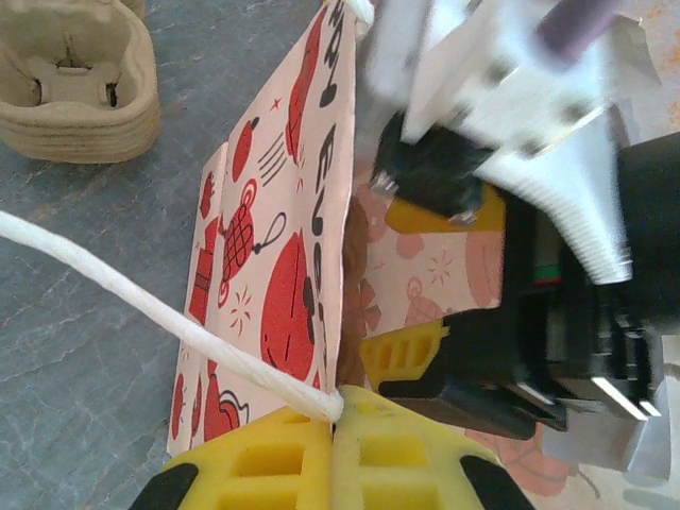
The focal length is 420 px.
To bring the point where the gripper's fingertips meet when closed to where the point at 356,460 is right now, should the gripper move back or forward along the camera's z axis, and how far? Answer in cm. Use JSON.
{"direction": "back", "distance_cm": 3.2}

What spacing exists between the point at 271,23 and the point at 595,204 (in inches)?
17.34

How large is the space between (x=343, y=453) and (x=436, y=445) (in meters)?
0.015

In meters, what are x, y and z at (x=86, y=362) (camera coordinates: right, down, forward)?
(-0.175, 0.075, 0.292)

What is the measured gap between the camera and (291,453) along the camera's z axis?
0.070 metres

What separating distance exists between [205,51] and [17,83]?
0.593ft

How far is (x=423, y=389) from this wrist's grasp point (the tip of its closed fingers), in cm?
4.1

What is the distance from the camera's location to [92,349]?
29.6 cm

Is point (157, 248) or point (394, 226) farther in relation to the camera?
point (157, 248)

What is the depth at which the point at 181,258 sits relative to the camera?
33.8 centimetres

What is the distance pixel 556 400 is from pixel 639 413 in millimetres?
27

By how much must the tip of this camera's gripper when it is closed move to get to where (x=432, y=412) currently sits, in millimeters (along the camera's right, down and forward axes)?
(30, 16, 40)

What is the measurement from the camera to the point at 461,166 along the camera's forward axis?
0.085m

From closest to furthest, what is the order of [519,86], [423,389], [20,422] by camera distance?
1. [519,86]
2. [423,389]
3. [20,422]

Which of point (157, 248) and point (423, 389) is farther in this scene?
point (157, 248)

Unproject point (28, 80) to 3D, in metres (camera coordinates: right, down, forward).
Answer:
(-0.209, -0.120, 0.282)

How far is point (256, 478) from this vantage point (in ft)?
0.192

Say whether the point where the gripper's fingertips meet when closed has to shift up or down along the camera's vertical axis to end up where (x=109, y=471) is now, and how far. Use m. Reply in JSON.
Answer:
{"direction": "down", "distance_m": 0.110}

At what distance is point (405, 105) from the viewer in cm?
8.4

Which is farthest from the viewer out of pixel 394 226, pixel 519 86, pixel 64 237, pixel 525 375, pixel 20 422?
pixel 64 237

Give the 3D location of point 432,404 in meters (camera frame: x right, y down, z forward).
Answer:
(0.029, 0.044, 0.125)

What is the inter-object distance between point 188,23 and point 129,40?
0.456ft

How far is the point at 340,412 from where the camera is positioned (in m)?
0.077

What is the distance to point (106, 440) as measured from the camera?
28.3 centimetres

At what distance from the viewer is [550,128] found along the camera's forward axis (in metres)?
0.075

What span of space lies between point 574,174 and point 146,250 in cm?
31.1

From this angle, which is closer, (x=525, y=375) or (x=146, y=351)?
(x=525, y=375)
